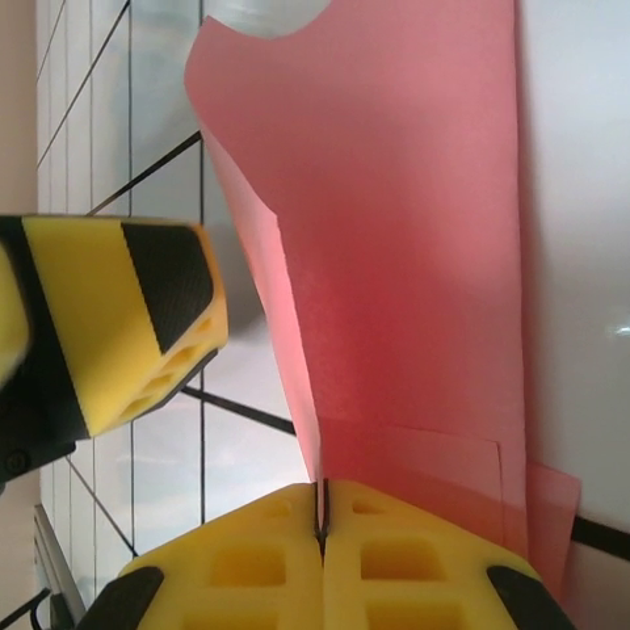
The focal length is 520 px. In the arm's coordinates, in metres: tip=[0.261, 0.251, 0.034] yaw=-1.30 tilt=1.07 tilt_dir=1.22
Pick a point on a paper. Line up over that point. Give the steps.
Paper: pixel (416, 238)
Spot straight below the gripper: (403, 494)
Offset right in the image ≈ 0.007 m
Offset up in the image ≈ 0.050 m
Image right, in the arm's axes = (cos(yaw), sin(yaw)) = (cos(-1.30), sin(-1.30)) = (0.267, -0.964)
Image up, in the arm's axes = (-sin(yaw), cos(yaw)) = (0.964, 0.267)
Move = offset right × image right + offset up × image up = 0.007 × (0.267, -0.964) + 0.050 × (0.964, 0.267) = (0.050, 0.007) m
New position = tip + move = (0.261, 0.251) + (0.050, 0.007) = (0.311, 0.258) m
Length of the move = √(0.050² + 0.007²) = 0.050 m
Already lined up (within 0.02 m)? 0.050 ≥ 0.02, so no
